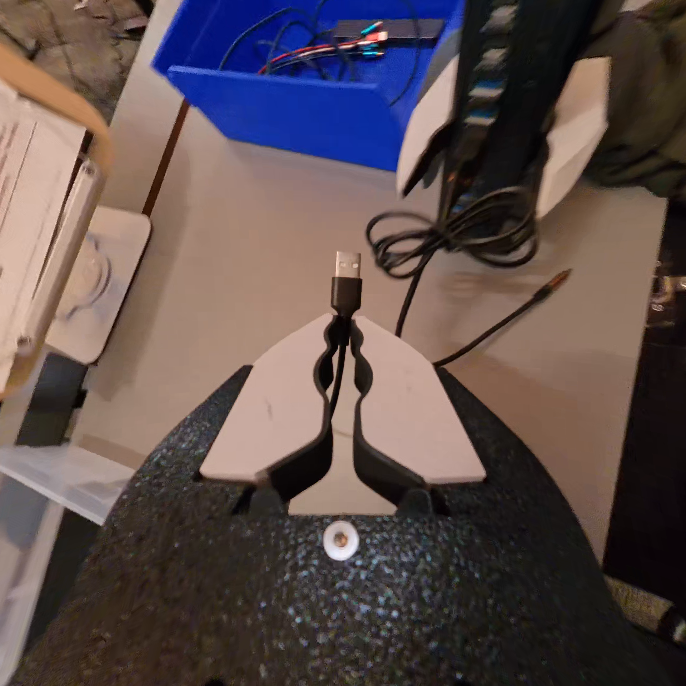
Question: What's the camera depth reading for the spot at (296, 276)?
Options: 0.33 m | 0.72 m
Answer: 0.33 m

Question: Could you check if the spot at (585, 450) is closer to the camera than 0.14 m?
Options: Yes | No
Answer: No

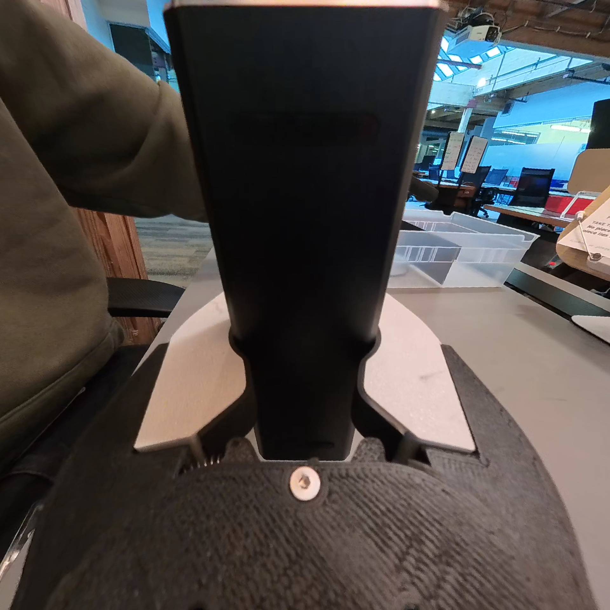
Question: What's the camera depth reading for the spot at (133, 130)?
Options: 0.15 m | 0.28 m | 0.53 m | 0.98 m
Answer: 0.28 m

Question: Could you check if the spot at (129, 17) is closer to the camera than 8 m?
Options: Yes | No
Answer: Yes

